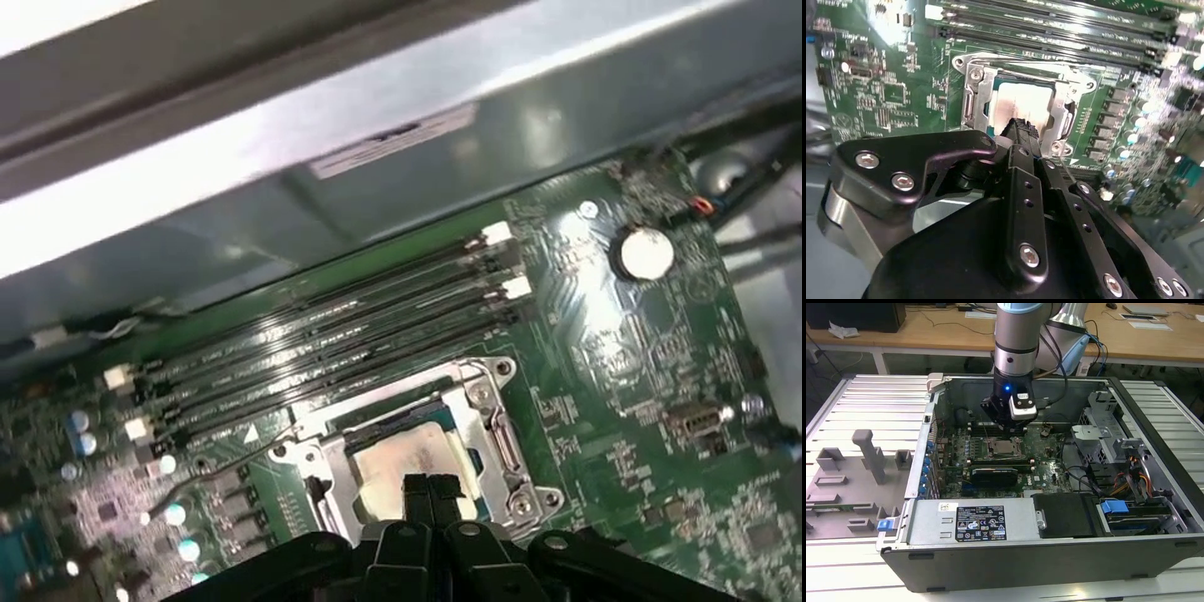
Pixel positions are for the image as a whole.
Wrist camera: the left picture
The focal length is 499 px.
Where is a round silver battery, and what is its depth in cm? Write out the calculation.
Pixel: (644, 252)
Opposite edges: (619, 253), (674, 253)
Span in the image = 674 − 619 = 55 px
Physical span ≈ 2.1 cm
Depth = focal length × physical span ÷ span in the image = 499 × 2.1 ÷ 55 = 19.1 cm
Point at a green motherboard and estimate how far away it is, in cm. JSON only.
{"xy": [627, 378], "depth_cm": 19.6}
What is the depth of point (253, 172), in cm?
4.7
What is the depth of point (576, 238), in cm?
19.5
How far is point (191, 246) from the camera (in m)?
0.119
